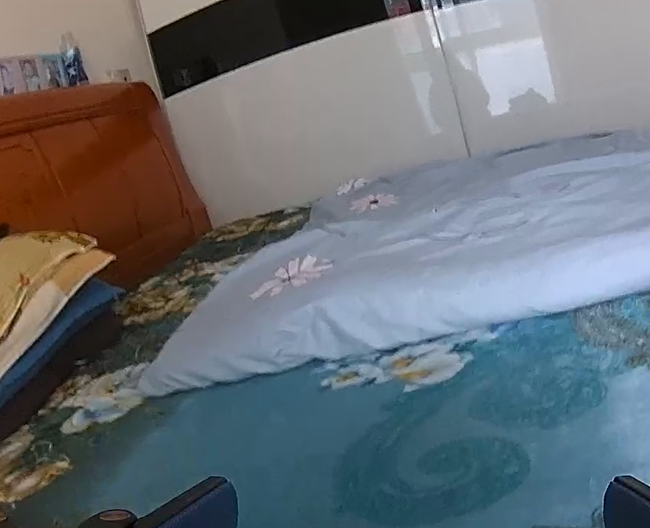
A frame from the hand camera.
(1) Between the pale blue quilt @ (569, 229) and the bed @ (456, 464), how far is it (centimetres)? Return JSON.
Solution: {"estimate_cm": 38}
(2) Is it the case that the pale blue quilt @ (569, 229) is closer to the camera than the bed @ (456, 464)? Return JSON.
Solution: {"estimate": false}
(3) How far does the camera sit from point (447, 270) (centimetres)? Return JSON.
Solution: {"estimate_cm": 63}
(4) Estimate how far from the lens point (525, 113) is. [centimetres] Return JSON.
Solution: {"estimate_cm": 186}
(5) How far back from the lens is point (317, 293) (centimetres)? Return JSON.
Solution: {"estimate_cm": 68}
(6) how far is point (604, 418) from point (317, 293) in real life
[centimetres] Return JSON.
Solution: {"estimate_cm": 38}
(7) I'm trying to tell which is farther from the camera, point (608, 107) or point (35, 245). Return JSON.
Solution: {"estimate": "point (608, 107)"}
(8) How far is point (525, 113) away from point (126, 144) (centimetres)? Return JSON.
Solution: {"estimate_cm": 133}
